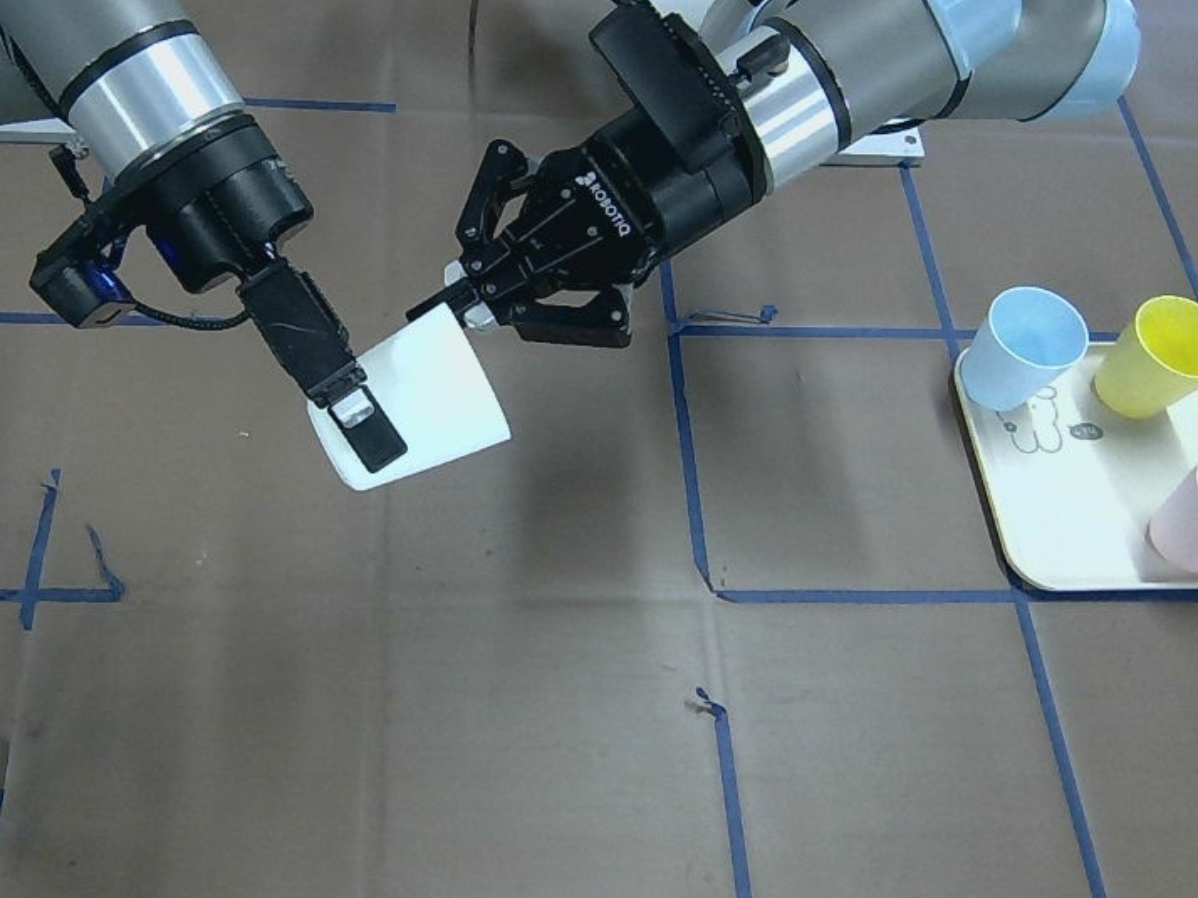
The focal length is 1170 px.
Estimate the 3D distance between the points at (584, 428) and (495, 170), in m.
0.364
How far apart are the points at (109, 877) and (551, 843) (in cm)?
28.5
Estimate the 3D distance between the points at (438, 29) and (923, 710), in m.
0.754
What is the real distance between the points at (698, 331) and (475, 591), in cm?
30.3
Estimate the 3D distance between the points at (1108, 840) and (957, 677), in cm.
13.8
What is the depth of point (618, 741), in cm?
80.7
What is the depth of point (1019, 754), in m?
0.817
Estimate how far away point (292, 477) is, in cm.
89.7
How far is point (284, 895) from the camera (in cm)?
74.7
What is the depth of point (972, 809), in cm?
79.7
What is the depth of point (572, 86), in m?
1.104
